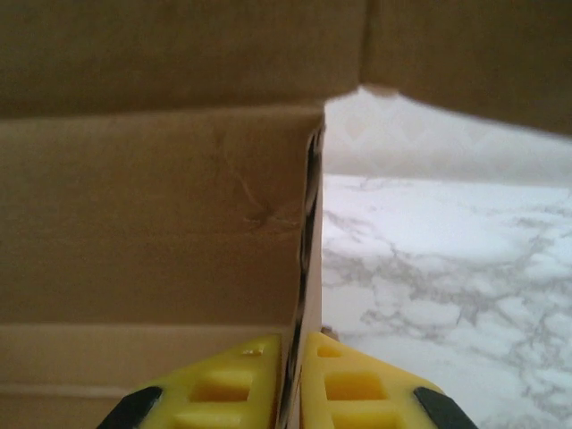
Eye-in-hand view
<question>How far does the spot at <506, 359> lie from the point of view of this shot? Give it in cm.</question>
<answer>20.8</answer>
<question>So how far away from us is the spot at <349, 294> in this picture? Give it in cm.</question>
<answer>26.1</answer>
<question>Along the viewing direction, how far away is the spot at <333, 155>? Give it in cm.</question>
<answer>41.9</answer>
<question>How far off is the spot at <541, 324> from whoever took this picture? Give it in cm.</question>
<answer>22.6</answer>
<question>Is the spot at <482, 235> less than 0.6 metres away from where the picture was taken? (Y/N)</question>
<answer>Y</answer>
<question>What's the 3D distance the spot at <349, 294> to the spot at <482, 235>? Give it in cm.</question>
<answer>13.6</answer>
